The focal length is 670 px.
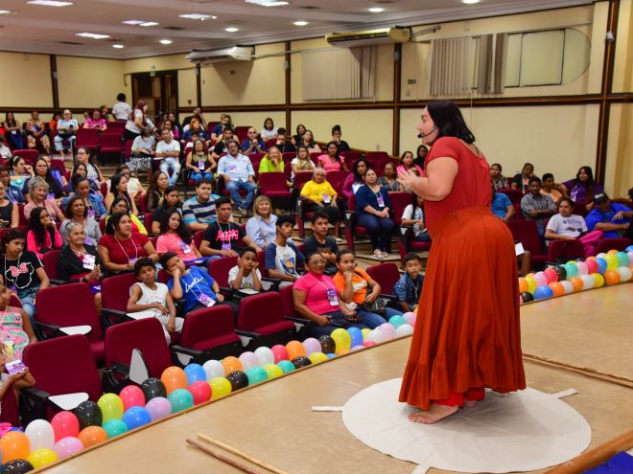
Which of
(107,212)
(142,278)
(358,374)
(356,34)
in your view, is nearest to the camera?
(358,374)

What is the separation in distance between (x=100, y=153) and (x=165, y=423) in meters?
8.94

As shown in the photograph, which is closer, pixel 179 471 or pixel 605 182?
pixel 179 471

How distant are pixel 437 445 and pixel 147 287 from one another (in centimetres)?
243

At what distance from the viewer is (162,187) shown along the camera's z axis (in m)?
6.89

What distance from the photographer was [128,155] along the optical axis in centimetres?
1075

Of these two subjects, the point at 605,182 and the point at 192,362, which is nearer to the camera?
the point at 192,362

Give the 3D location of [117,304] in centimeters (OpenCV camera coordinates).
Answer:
(-134, 45, 446)

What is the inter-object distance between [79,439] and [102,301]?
5.51 feet

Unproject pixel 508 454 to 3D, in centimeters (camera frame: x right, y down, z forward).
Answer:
(73, 83, 256)

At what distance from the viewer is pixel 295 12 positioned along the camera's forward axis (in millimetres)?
11142

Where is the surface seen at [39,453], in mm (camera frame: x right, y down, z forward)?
(-1122, 879, 2680)

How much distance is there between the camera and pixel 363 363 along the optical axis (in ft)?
11.9

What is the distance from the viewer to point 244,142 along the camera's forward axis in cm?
1119

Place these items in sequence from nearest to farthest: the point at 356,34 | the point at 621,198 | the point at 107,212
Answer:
the point at 107,212 < the point at 621,198 < the point at 356,34

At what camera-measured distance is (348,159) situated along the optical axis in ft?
35.7

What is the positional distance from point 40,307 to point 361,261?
3906 millimetres

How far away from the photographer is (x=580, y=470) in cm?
244

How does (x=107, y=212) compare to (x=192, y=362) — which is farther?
(x=107, y=212)

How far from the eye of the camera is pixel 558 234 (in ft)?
23.5

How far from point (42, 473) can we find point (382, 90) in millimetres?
10370

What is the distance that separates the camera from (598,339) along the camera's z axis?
4.04 m

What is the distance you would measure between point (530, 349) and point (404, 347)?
0.71m
